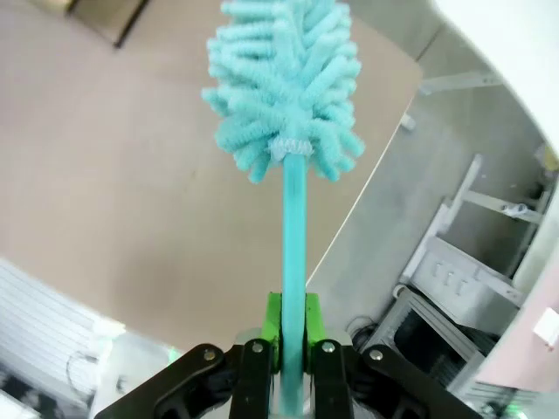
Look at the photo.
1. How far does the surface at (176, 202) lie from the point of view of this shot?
About 42.6cm.
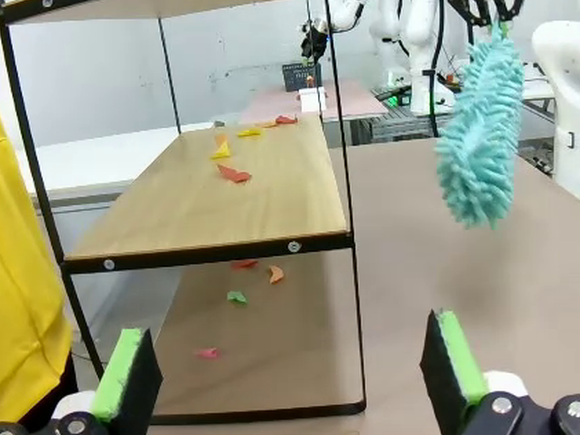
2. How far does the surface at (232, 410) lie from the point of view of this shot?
About 39.4cm.
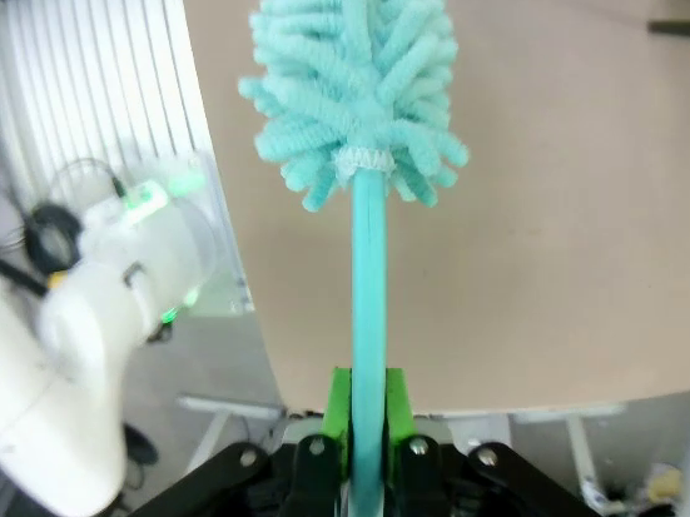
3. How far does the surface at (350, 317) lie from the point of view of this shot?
About 47.0cm.
